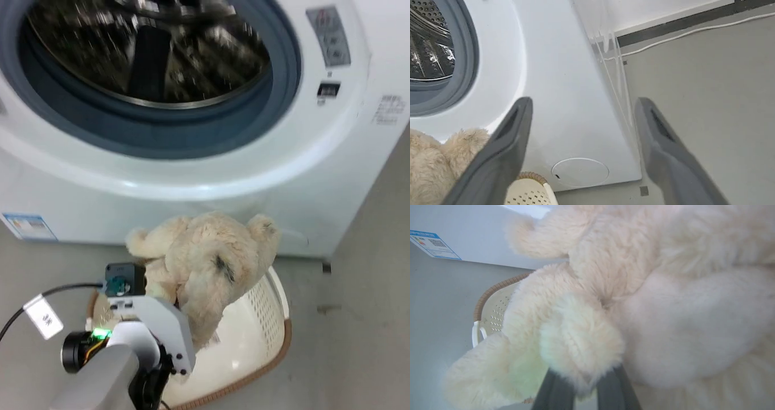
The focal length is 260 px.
* **3D distance between point 547,171 and the washing machine at 535,49:** 28.5 centimetres
* **the washing machine at 535,49 distance from viewpoint:** 32.0 centimetres
* **point 481,192 distance from lens:** 6.6 centimetres
